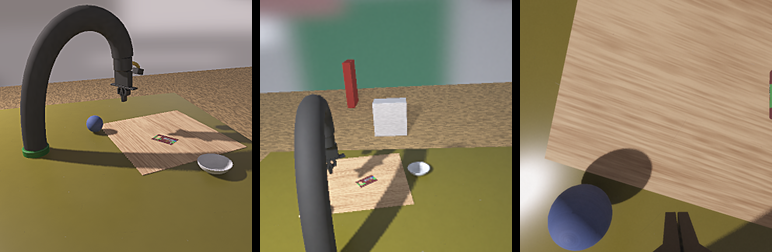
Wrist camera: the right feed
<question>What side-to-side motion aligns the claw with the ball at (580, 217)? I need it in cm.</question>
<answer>8 cm left</answer>
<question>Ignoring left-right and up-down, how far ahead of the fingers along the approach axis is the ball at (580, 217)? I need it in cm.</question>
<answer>7 cm</answer>
